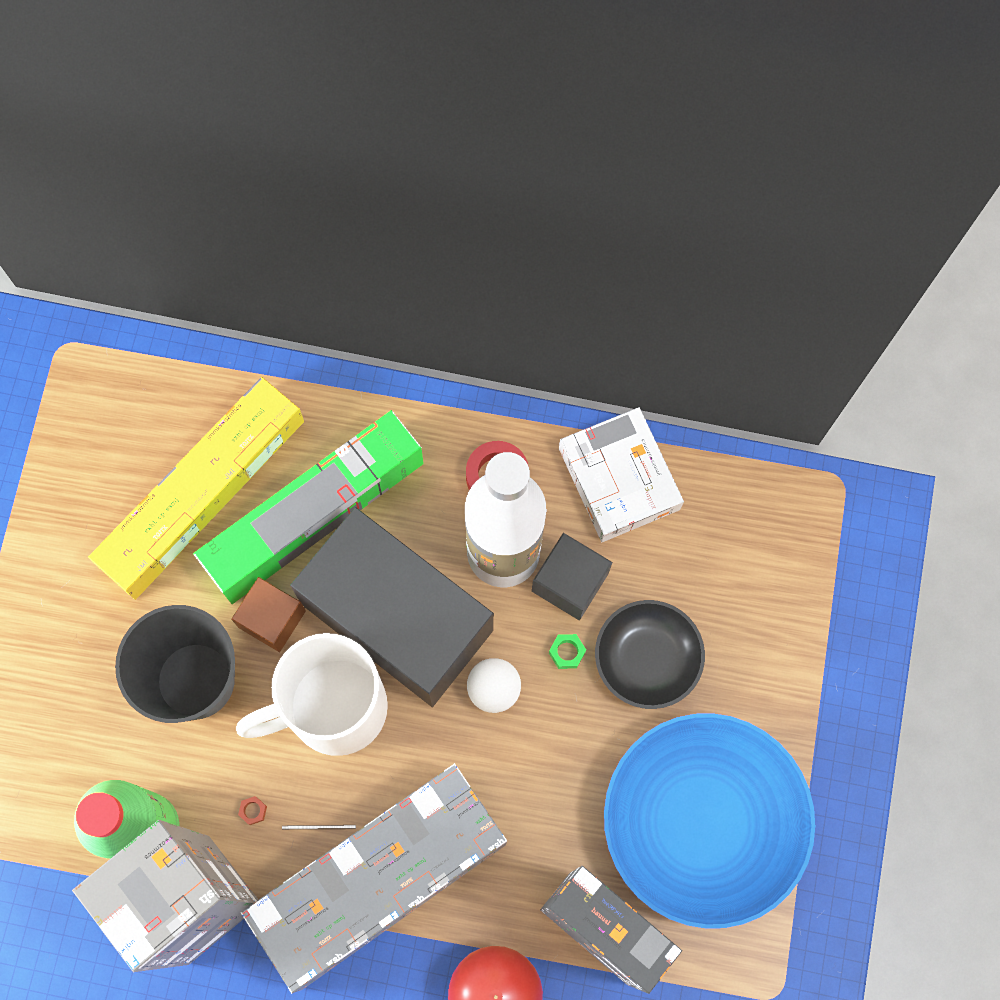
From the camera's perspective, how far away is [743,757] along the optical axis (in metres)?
1.227

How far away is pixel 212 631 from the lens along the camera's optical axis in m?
1.210

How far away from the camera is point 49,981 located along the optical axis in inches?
47.04

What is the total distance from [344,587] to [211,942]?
0.286 m

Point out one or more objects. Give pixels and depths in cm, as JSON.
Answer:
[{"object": "cup", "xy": [176, 665], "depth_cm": 125.5}, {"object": "box", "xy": [394, 606], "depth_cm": 119.5}]

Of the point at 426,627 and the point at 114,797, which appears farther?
the point at 426,627

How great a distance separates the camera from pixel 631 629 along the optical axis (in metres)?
1.265

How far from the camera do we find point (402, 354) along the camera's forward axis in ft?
6.709

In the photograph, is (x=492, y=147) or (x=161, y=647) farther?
(x=492, y=147)

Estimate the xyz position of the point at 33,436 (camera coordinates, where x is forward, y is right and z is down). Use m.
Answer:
(1.308, -0.390, -0.053)

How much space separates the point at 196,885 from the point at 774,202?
31.93 inches

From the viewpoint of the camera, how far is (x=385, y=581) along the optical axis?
3.936 feet

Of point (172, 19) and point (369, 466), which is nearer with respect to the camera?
point (369, 466)

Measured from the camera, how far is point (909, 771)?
76.52 inches

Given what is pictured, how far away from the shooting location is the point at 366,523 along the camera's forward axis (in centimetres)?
121.2

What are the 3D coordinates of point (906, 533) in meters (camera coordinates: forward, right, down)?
(1.294, 0.336, 0.028)

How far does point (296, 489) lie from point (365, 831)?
0.276 m

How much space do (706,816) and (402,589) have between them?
0.980ft
